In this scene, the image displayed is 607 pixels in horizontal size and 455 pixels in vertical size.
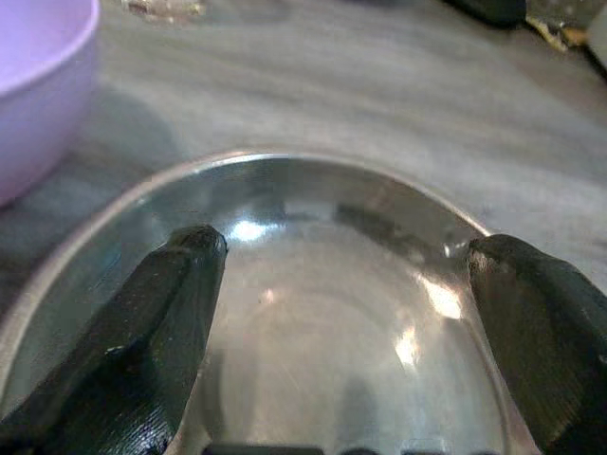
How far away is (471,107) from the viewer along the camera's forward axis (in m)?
0.284

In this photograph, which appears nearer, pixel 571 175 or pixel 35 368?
pixel 35 368

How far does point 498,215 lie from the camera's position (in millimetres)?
207

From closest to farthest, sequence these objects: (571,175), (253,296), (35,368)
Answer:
(35,368) < (253,296) < (571,175)

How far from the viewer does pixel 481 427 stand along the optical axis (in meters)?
0.130

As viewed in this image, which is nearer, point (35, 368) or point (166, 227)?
point (35, 368)

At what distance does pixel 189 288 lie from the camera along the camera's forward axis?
7.3 centimetres

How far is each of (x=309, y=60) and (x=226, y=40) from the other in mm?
59

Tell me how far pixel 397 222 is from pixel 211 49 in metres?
0.173

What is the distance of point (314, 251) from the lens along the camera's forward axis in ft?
0.527

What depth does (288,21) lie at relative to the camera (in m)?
0.304

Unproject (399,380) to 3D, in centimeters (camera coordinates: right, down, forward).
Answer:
(3.4, 5.7, 14.0)

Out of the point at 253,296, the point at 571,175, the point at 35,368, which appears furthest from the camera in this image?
the point at 571,175

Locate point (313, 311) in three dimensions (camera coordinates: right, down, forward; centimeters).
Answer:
(0.3, 3.3, 14.8)

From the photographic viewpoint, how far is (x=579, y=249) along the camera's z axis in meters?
0.202

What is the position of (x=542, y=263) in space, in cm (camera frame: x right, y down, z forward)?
(4.9, 0.8, 7.9)

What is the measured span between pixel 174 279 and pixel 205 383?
0.221 ft

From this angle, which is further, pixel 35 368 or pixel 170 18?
pixel 170 18

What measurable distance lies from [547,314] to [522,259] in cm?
1.6

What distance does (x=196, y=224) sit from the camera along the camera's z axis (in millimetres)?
143

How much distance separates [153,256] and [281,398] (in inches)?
2.87

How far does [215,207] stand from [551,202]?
196 millimetres

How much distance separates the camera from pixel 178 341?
0.226 ft
